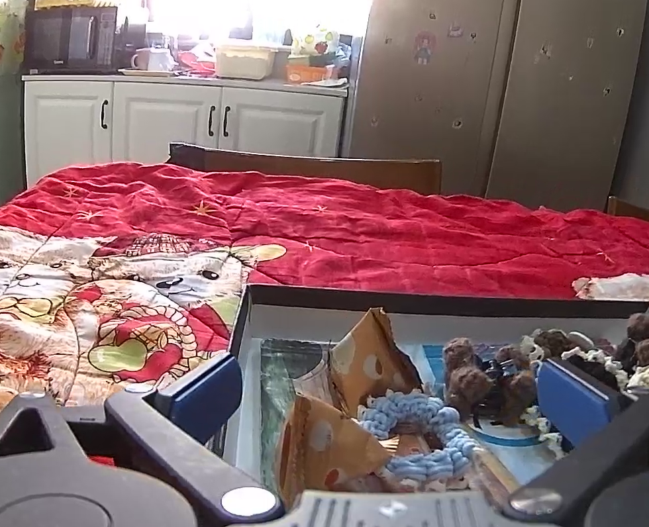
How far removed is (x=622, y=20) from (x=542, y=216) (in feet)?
3.783

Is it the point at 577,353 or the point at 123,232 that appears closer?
the point at 577,353

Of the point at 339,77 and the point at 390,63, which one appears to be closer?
the point at 390,63

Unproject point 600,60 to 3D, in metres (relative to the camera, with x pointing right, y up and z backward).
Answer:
(0.871, 0.654, -1.304)

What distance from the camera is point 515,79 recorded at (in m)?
1.344

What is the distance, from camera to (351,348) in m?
0.257

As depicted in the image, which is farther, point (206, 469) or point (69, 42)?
point (69, 42)

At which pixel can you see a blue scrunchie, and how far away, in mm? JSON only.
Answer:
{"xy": [420, 433], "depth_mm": 233}

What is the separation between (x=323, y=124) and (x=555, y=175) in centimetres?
84.2

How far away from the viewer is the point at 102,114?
1740mm

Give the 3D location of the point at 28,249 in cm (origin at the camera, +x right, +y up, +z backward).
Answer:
(-27.8, 0.9, -40.1)

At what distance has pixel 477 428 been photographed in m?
0.255

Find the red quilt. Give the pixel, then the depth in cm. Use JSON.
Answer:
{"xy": [334, 231], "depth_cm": 51.1}

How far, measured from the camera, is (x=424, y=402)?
0.803 feet

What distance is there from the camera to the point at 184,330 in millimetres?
326

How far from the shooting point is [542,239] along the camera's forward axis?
0.558m

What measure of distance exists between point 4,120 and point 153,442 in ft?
7.450

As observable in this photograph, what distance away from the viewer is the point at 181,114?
5.730ft

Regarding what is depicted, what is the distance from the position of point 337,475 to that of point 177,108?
1772 mm
